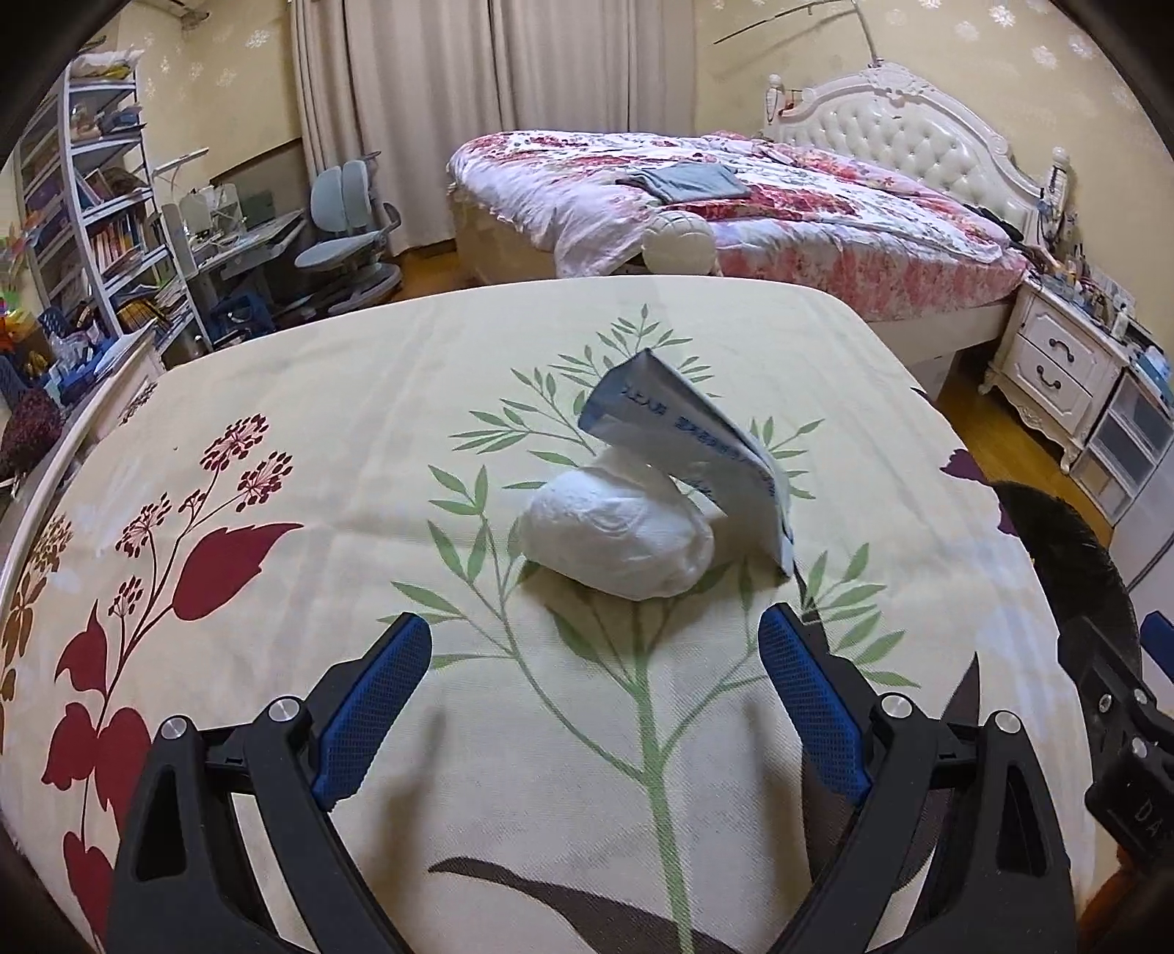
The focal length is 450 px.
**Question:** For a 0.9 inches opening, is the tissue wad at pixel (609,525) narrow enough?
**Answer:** No.

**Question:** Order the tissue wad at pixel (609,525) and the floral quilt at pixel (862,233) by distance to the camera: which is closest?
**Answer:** tissue wad

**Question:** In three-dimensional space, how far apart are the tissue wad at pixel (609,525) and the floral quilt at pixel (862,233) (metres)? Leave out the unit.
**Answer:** 0.862

